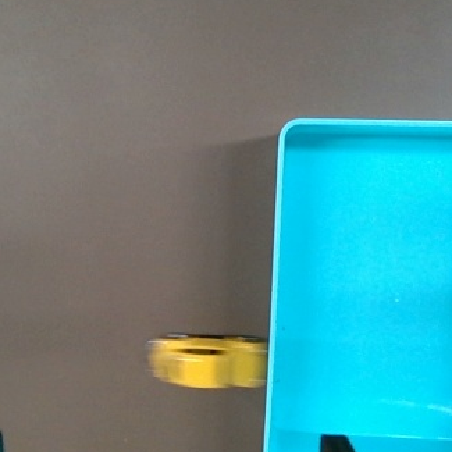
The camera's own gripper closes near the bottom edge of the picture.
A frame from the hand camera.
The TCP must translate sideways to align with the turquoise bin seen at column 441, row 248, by 0.232m to the right.
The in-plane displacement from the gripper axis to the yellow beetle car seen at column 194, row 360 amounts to 0.006m to the right and 0.082m down.
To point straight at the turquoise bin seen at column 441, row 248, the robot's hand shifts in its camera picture up.
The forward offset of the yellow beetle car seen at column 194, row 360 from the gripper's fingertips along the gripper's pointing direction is 0.332m.
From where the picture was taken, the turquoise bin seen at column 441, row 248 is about 0.490m away.
